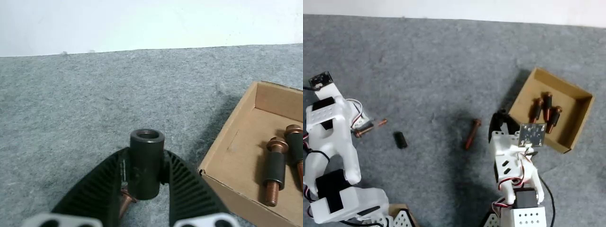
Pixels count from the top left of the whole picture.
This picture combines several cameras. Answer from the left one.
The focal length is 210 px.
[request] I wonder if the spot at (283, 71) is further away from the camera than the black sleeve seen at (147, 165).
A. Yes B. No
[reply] A. Yes
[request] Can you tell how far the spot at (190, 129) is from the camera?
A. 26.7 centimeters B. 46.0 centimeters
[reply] A. 26.7 centimeters
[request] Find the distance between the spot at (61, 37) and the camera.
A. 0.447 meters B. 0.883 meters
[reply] A. 0.447 meters
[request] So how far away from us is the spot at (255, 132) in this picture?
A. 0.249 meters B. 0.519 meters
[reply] A. 0.249 meters
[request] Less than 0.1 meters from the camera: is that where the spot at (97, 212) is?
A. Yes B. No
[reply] A. Yes
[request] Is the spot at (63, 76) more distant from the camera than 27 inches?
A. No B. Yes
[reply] A. No
